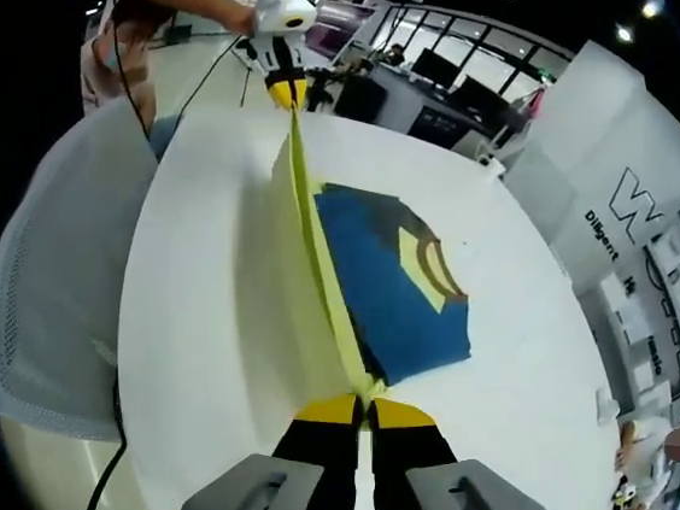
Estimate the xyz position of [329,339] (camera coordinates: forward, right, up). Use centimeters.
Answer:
(13.5, -0.6, -4.6)

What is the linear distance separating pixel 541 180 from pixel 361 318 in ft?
4.017

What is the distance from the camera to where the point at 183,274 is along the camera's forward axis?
262 millimetres

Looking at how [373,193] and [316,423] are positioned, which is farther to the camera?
[373,193]

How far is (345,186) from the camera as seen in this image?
438 mm

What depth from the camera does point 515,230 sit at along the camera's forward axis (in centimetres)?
66.7

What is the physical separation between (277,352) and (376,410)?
179 mm

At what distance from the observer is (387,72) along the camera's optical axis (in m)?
2.152

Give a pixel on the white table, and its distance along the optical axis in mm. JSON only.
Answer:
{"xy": [528, 377], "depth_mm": 331}

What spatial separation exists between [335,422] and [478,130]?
267.4 centimetres

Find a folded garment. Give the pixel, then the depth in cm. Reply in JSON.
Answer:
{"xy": [384, 285], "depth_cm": 34.3}

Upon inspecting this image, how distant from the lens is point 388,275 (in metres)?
0.357

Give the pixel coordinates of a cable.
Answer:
(113, 462)

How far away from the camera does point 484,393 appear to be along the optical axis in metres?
0.288

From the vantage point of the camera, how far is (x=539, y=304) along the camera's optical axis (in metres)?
0.482

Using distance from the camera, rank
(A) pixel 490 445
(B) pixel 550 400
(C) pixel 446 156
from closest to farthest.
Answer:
(A) pixel 490 445, (B) pixel 550 400, (C) pixel 446 156

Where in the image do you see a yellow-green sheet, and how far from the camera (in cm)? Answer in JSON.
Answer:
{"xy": [316, 255], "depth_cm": 15.8}

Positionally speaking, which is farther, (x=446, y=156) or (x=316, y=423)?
(x=446, y=156)

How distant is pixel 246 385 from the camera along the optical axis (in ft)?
0.706

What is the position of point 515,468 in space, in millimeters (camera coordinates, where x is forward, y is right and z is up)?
(214, 264, -322)

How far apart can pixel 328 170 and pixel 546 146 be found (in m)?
2.475
